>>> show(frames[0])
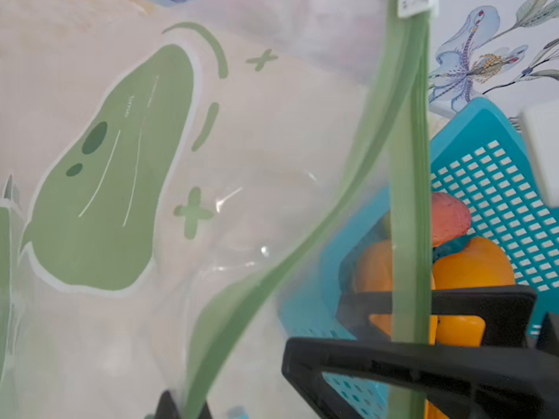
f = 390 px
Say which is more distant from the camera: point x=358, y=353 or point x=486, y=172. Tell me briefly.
point x=486, y=172
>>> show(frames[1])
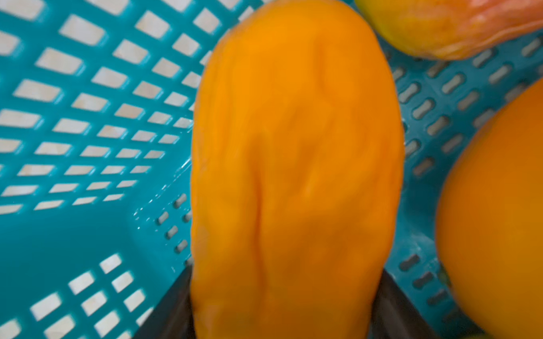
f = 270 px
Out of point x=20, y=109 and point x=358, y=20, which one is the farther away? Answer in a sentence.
Point x=20, y=109 is the more distant one.
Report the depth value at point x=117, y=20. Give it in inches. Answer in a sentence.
I'd estimate 3.2 inches.
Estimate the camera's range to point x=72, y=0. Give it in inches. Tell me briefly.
Maybe 2.8 inches.
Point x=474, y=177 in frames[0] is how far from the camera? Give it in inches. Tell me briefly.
Somewhere near 20.3 inches.
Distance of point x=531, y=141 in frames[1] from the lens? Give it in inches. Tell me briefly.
2.7 inches or so.
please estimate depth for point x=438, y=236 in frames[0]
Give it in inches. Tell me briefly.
Close to 17.6 inches.
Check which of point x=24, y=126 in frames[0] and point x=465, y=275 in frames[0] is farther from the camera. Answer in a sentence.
It's point x=465, y=275 in frames[0].
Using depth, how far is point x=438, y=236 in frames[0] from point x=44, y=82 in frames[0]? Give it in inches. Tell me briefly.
Roughly 15.7 inches in a straight line.
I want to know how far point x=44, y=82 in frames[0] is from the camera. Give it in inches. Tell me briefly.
Looks like 11.2 inches.
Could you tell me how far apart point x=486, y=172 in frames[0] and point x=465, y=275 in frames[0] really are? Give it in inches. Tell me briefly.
roughly 5.4 inches
